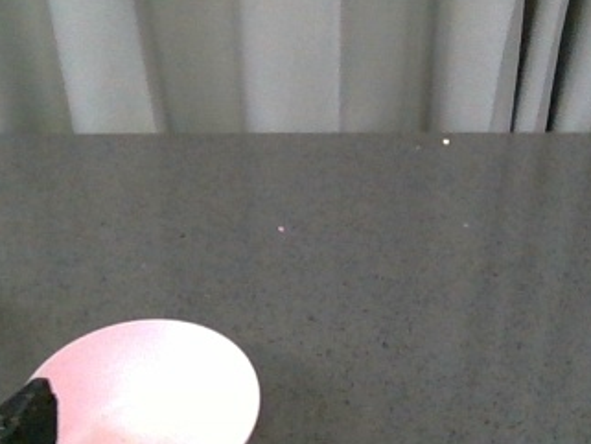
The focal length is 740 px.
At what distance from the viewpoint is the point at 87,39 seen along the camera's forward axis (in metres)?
0.677

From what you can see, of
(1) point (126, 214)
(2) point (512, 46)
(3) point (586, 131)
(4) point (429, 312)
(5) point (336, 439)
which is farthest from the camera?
(3) point (586, 131)

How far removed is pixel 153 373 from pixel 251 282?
0.389ft

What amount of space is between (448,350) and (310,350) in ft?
0.283

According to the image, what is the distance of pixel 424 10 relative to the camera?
67.1cm

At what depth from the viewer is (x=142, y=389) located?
422 millimetres

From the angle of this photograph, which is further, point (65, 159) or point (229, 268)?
point (65, 159)

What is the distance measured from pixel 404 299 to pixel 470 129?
0.884 ft

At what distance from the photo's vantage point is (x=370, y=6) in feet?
2.163

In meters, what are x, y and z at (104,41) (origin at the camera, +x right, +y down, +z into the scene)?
(-0.177, -0.167, 0.679)

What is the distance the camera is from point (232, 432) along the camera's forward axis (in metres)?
0.387

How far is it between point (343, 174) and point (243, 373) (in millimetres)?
308

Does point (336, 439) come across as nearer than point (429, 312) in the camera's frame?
Yes

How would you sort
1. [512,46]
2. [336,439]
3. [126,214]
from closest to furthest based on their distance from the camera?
[336,439]
[126,214]
[512,46]

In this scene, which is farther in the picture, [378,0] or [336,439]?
[378,0]

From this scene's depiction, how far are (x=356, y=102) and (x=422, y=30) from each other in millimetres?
90

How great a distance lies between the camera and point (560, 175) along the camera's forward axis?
659 millimetres

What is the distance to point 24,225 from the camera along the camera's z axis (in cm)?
58.8

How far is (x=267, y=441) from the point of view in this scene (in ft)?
1.307

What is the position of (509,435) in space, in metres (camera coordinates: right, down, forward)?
(0.117, 0.117, 0.400)

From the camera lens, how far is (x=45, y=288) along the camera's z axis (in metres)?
0.518

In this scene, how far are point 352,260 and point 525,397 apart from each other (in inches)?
6.58

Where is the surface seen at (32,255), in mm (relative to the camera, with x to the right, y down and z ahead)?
(-199, 25, 552)
